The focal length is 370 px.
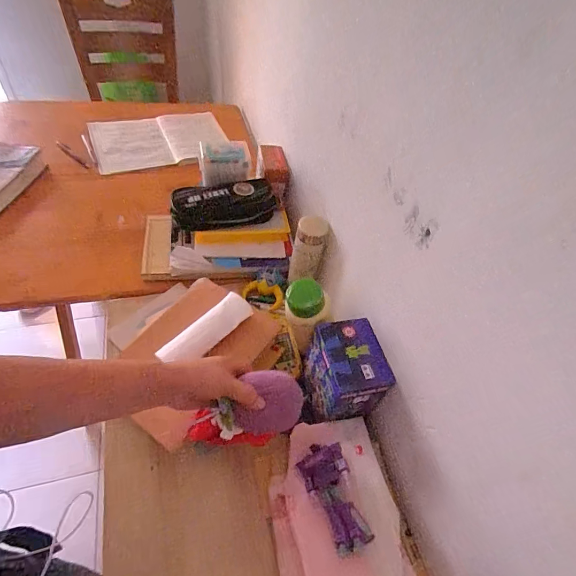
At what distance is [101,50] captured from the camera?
1360 millimetres

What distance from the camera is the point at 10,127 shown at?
1090mm

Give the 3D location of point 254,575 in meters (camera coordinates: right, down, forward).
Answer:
(-0.042, 0.362, 0.472)

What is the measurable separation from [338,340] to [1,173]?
885mm

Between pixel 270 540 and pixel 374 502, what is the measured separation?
0.146 m

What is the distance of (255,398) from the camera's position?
1.408 feet

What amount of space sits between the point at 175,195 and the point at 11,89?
169.2 cm

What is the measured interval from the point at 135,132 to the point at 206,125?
0.208 metres

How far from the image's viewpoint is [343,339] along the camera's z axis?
532 millimetres

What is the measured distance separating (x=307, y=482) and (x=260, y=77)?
1113mm

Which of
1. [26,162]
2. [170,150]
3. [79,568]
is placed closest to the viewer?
[79,568]

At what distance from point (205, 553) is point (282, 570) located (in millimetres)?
105

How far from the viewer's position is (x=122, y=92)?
152.4 cm

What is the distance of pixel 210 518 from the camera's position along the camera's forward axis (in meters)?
0.513

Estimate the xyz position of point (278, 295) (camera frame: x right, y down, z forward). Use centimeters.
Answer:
(-1.8, 1.5, 74.4)

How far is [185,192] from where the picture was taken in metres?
0.774

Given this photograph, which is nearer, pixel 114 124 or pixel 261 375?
pixel 261 375

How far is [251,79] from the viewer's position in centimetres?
116.5

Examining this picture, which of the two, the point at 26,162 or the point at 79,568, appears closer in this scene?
the point at 79,568

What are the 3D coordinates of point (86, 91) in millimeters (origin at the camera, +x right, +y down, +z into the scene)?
(-913, -894, 1685)

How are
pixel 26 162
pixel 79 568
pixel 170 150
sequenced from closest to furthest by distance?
pixel 79 568
pixel 26 162
pixel 170 150

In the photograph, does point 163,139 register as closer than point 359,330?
No

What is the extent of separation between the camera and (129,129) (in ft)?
3.549
